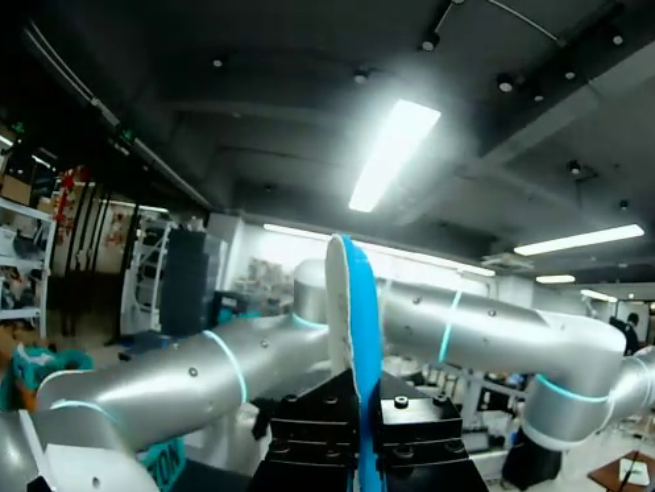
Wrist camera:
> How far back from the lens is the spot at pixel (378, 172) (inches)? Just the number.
98.2
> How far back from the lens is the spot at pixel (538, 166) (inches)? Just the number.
92.1
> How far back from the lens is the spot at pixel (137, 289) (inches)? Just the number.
145.1
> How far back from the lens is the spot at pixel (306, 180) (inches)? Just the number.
167.3
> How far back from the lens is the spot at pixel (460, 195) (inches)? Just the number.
131.3
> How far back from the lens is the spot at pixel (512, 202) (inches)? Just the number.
117.8
